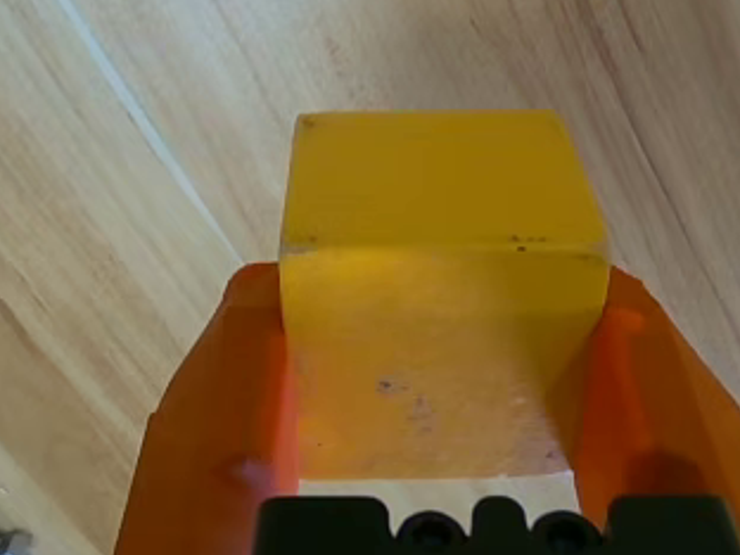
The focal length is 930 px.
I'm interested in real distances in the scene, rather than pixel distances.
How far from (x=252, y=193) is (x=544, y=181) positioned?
0.334ft

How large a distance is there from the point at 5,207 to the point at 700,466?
17.5 centimetres

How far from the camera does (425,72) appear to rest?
197mm

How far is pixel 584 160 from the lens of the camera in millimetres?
206

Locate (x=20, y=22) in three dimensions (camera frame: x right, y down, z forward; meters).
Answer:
(-0.074, -0.054, 0.195)

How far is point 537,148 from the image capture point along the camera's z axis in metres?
0.133

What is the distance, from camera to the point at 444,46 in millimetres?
194

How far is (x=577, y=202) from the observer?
123 millimetres

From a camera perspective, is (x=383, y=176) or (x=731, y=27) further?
(x=731, y=27)

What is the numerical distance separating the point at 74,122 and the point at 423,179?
0.110m

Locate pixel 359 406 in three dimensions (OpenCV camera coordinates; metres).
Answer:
(-0.001, 0.018, 0.132)

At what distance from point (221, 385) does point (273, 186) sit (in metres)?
0.106

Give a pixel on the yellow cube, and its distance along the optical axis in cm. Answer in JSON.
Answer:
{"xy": [442, 321], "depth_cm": 12.2}

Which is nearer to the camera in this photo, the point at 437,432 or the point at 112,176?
the point at 437,432

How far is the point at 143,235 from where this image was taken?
0.728 feet

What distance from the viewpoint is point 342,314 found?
0.121 metres

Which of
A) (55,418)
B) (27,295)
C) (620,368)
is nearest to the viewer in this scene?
(620,368)

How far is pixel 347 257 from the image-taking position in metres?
0.116
